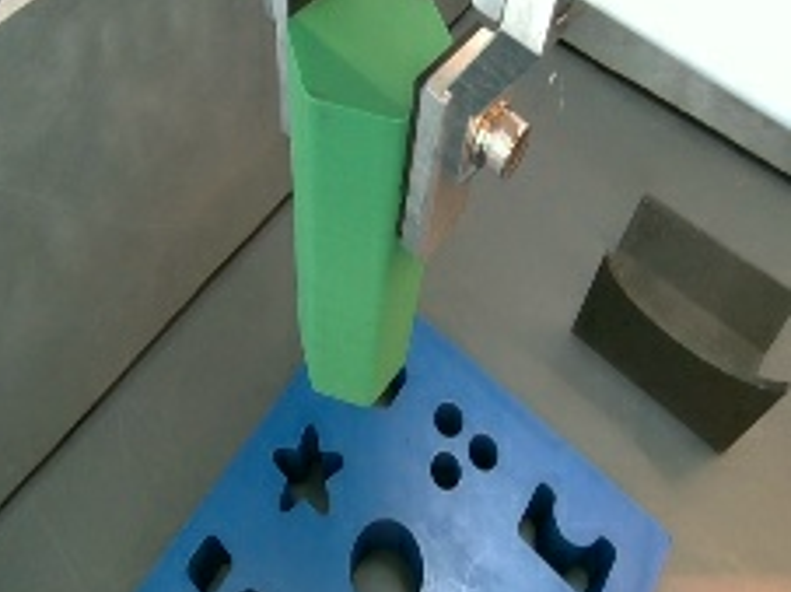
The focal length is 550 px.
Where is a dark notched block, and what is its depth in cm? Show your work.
Location: (687, 317)
Opposite edges: (644, 387), (741, 259)
Apparent size = sqrt((741 - 644)**2 + (387 - 259)**2) = 161 px
True size ~ 11.7 cm
Depth = focal length * true size / apparent size = 550 * 11.7 / 161 = 40.0 cm
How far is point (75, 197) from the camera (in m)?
0.411
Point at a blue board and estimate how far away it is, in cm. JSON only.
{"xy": [421, 541], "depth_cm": 32.5}
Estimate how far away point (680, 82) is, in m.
0.550
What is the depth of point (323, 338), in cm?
17.5
